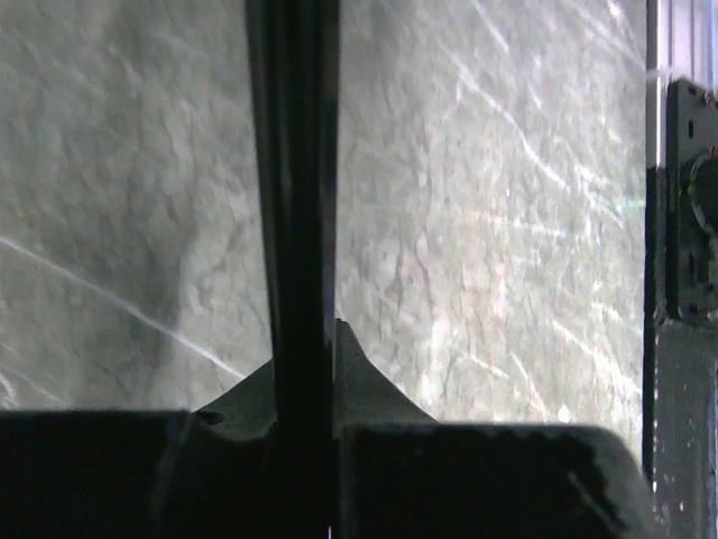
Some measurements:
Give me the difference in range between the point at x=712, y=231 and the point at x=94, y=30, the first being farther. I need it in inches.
approx. 5.8 in
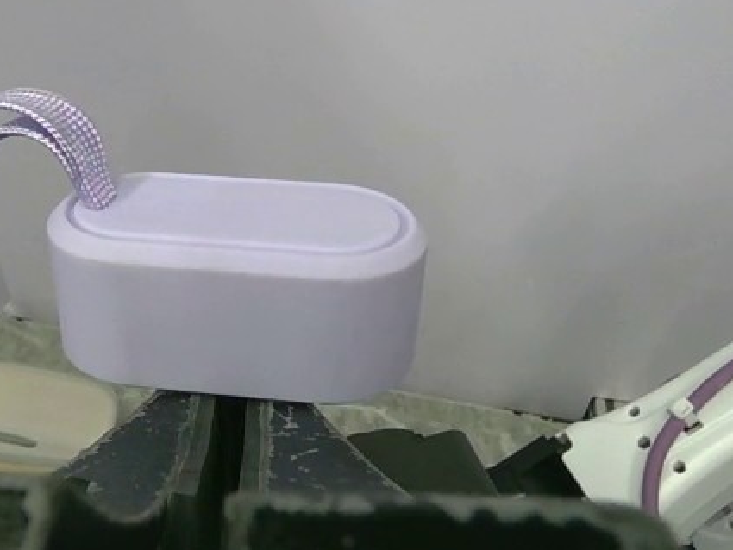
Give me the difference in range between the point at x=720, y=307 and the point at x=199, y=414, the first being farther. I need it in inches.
approx. 26.2 in
